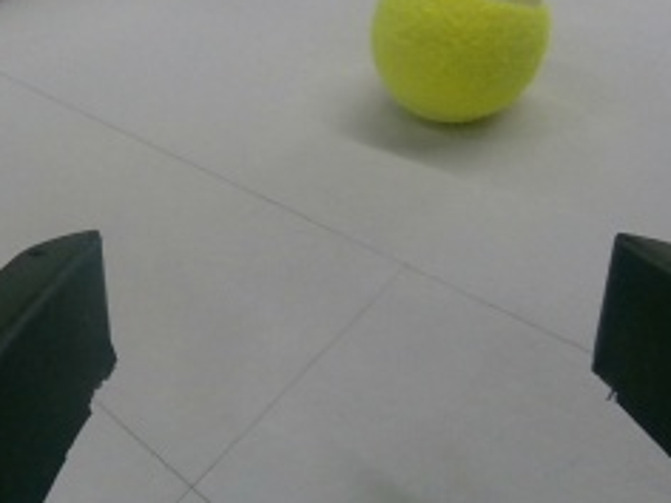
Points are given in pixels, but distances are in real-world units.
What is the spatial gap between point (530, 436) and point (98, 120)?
0.225 meters

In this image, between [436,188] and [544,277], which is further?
[436,188]

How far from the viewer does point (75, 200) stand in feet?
0.770

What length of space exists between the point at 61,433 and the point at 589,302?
0.152 meters

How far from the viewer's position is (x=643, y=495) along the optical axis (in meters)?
0.142

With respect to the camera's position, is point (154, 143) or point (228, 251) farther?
point (154, 143)

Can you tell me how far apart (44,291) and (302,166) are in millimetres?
172

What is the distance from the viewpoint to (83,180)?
24.4 centimetres

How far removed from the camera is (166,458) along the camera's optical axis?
0.504ft

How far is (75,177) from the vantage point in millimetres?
245

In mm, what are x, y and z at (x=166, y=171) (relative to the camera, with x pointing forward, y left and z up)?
(245, 68, 32)

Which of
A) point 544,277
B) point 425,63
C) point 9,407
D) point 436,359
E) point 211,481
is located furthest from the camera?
point 425,63

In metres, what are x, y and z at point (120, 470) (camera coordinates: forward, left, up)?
(0.151, 0.053, -0.054)

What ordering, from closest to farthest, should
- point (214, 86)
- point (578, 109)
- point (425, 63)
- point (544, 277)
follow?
point (544, 277) → point (425, 63) → point (578, 109) → point (214, 86)

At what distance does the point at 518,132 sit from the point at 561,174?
0.030 meters

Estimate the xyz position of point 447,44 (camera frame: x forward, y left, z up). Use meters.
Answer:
(0.216, -0.039, 0.072)

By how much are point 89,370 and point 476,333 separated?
117mm

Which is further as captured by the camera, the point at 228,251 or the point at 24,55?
the point at 24,55

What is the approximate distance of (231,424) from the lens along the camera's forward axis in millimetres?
160

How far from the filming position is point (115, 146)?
26.1 centimetres

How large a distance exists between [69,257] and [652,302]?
0.273ft

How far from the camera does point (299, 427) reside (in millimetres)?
158

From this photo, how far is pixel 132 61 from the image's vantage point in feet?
1.049
